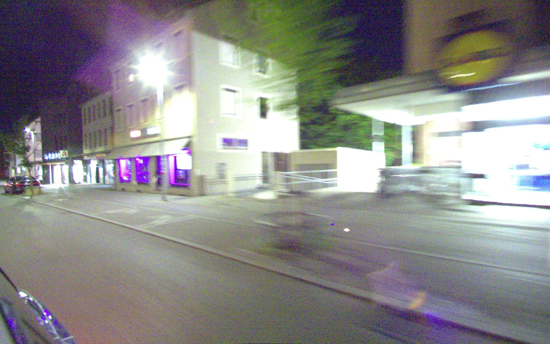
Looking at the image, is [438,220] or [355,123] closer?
[438,220]

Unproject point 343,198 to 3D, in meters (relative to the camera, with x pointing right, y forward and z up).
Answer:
(2.79, 10.90, -1.02)

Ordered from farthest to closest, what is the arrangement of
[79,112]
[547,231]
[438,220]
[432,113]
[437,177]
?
[79,112], [437,177], [432,113], [438,220], [547,231]

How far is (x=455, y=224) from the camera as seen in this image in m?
6.26

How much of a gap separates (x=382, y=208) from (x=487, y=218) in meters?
2.57

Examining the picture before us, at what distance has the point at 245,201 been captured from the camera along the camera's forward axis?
1240cm

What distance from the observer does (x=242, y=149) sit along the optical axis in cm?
1698

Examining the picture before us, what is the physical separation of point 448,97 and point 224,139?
35.6 ft

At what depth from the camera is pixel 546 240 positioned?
4915mm

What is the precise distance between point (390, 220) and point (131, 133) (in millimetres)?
18093

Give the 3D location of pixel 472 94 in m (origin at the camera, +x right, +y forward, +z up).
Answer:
(5.65, 8.00, 2.08)

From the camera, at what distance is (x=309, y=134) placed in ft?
73.8

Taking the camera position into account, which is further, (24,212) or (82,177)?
(82,177)

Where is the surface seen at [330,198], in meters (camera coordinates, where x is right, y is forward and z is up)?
(2.35, 11.26, -1.04)

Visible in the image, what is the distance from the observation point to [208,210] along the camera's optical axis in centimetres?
1011

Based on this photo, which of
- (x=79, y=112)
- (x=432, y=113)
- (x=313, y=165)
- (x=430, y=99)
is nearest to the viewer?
(x=430, y=99)

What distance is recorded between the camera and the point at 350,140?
76.3 ft

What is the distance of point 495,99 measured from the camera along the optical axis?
769 cm

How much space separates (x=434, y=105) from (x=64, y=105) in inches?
1649

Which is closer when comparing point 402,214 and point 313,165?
point 402,214

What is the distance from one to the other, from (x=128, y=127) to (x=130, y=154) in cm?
267

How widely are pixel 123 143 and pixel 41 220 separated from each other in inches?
472

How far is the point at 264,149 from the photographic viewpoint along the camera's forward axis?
719 inches
